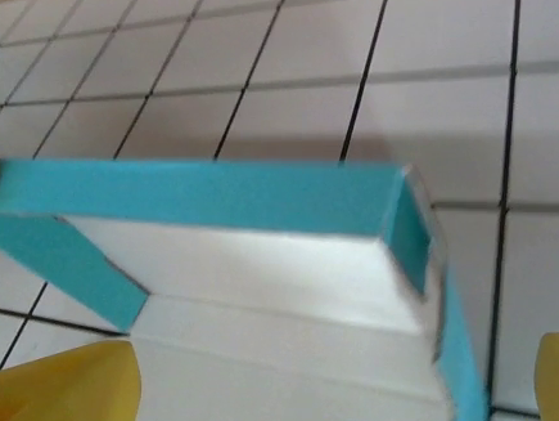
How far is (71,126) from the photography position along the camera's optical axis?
0.471 m

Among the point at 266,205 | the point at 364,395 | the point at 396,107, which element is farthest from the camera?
the point at 396,107

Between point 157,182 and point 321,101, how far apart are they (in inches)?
7.95

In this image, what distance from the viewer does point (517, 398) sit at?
21.4 cm

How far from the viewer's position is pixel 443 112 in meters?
0.307

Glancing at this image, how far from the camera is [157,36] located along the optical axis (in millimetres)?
496

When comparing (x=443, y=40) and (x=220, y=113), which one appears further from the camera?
(x=220, y=113)

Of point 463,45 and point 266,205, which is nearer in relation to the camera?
point 266,205

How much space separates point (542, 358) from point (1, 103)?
0.589 m

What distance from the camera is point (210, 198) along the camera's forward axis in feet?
0.542

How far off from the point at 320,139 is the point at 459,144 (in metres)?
0.092

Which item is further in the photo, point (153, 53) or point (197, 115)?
point (153, 53)

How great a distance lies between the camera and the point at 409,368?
24.0cm

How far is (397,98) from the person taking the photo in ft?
1.079

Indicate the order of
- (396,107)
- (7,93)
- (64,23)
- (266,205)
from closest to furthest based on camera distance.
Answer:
(266,205) < (396,107) < (7,93) < (64,23)

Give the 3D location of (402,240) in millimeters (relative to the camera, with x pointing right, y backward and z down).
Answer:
(34, -137, 8)

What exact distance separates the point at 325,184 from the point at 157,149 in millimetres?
281

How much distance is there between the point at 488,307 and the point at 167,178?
0.161m

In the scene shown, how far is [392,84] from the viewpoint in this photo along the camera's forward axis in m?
0.338

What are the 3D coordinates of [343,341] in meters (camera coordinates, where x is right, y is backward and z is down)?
(0.033, -0.260, 0.066)

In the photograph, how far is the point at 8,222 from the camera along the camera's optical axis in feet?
0.787

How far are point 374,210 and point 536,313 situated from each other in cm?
13.9

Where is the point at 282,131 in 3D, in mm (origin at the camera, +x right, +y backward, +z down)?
(2, -357, -56)
